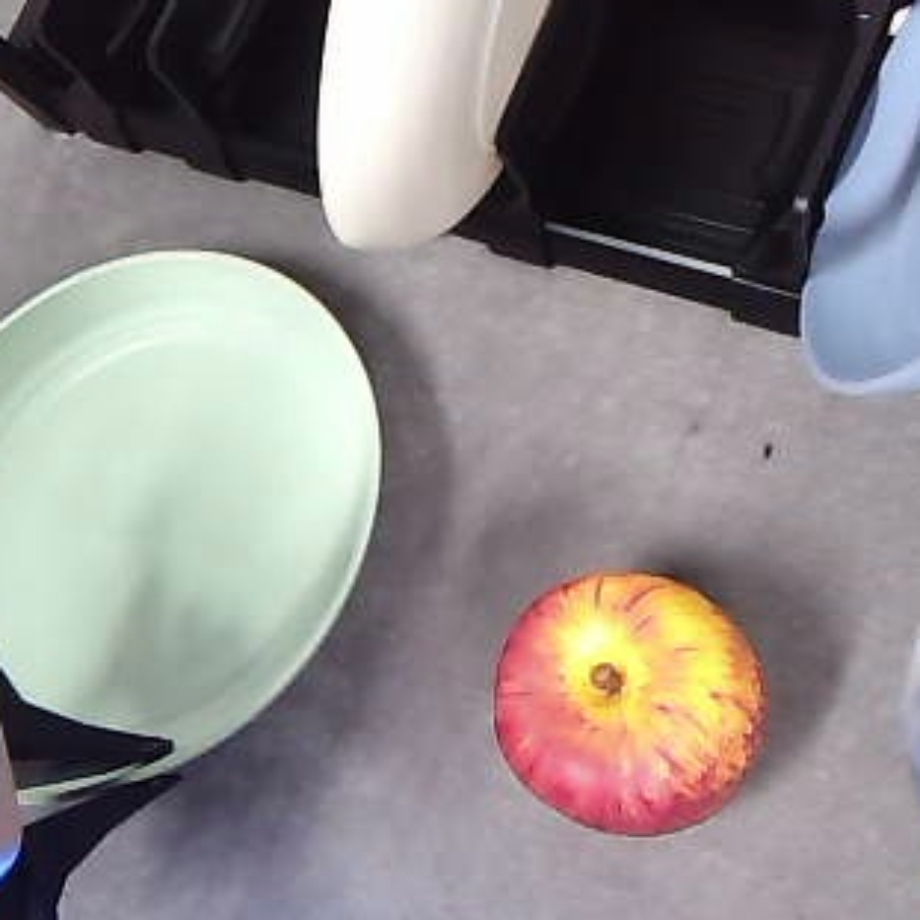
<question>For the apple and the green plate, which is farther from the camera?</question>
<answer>the green plate</answer>
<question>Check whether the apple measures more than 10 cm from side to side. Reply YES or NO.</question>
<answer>NO</answer>
